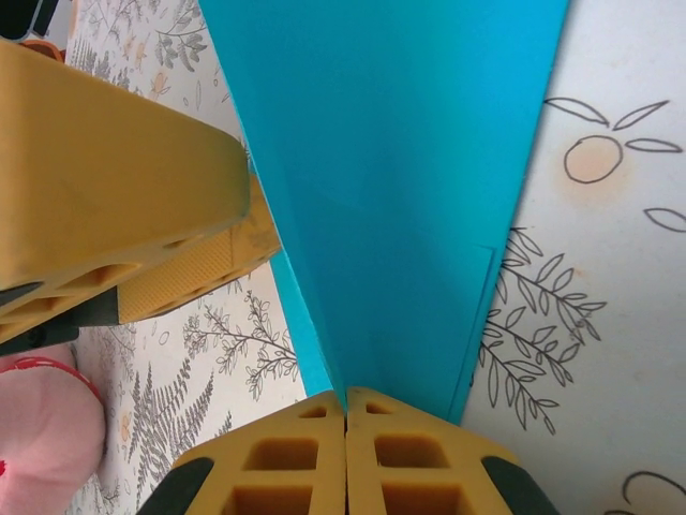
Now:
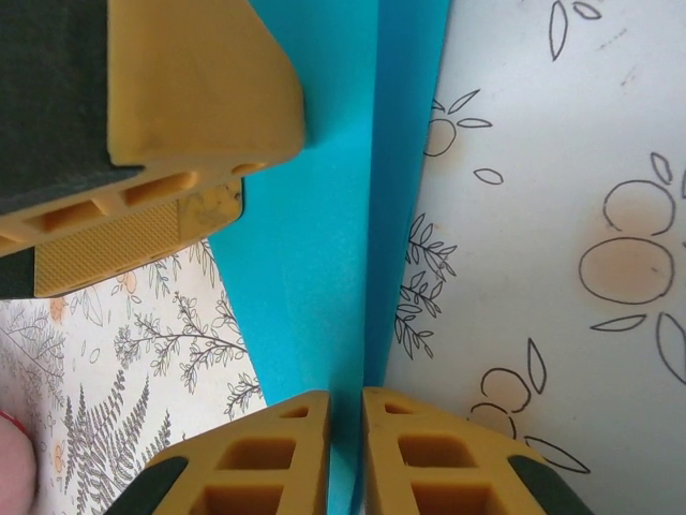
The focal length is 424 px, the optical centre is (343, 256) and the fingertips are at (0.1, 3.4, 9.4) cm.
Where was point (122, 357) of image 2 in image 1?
[190, 346]
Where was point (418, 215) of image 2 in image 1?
[554, 254]
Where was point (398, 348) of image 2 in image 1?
[506, 411]
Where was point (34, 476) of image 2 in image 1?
[103, 439]
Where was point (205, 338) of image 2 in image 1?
[275, 346]
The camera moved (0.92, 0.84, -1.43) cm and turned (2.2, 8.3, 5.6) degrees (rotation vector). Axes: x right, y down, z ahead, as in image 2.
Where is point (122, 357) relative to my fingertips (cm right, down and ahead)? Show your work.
In image 1: (190, 346)
Lens distortion: small
Without the rotation = (190, 346) rotated by (-2.2, -8.3, -5.6) degrees = (126, 388)
Disparity in y = 388 - 357 = 31 px
Pixels from centre = 388 - 256 = 132 px
Depth = (focal length * move down - pixels from centre * move ahead) / disparity = (424 * 0.84 - 132 * (-1.43)) / 31 = (356.16 - (-188.76)) / 31 = 544.92 / 31 = 17.6 cm
Right of the camera = (x - centre x) * depth / focal length = (122 - 343) * 17.6 / 424 = -9.2 cm
Down from the camera = (y - centre y) * depth / focal length = (357 - 256) * 17.6 / 424 = 4.2 cm
Offset = (right, down, depth) - fingertips = (-9.2, 4.2, 17.6) - (0.1, 3.4, 9.4) = (-9.3, 0.8, 8.2) cm
Between the fingers? no
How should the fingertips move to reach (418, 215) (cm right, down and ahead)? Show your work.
In image 1: (554, 254)
Lens distortion: small
Without the rotation = (554, 254) rotated by (-2.2, -8.3, -5.6) degrees = (482, 253)
Disparity in x = 482 - 418 = 64 px
Pixels from centre = 482 - 343 = 139 px
Depth = (focal length * move right - pixels from centre * move ahead) / disparity = (424 * 0.92 - 139 * (-1.43)) / 64 = (390.08 - (-198.77)) / 64 = 588.85 / 64 = 9.2 cm
Right of the camera = (x - centre x) * depth / focal length = (418 - 343) * 9.2 / 424 = 1.6 cm
Down from the camera = (y - centre y) * depth / focal length = (215 - 256) * 9.2 / 424 = -0.9 cm
Offset = (right, down, depth) - fingertips = (1.6, -0.9, 9.2) - (0.1, 3.4, 9.4) = (1.5, -4.3, -0.2) cm
Between the fingers? no
